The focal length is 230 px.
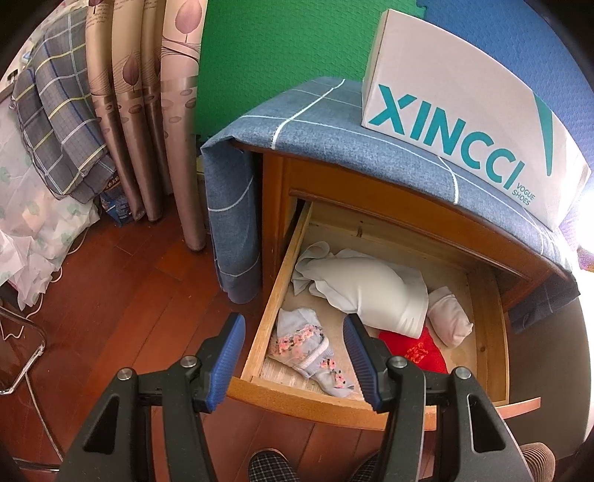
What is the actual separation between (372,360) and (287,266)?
0.616 ft

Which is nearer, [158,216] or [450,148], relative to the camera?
[450,148]

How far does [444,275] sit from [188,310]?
580 millimetres

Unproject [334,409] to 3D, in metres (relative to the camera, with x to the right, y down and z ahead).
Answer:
(0.026, 0.100, 0.121)

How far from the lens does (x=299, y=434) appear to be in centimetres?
37.5

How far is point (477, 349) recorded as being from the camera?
0.264 m

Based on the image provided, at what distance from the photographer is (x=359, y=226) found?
14.56 inches

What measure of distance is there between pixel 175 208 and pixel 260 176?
631mm

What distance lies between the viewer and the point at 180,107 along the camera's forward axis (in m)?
0.320

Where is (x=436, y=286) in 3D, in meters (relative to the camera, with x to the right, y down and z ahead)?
(0.248, 0.054, 0.339)

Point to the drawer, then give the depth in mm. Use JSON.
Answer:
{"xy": [334, 415], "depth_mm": 118}

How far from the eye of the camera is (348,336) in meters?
0.106

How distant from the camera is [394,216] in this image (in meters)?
0.211

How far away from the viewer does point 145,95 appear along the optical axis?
0.418 m

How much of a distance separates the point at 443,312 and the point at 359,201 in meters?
0.208

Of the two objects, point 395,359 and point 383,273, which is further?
point 383,273

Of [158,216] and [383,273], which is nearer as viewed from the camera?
[383,273]

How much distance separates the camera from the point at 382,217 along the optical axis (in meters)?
0.218
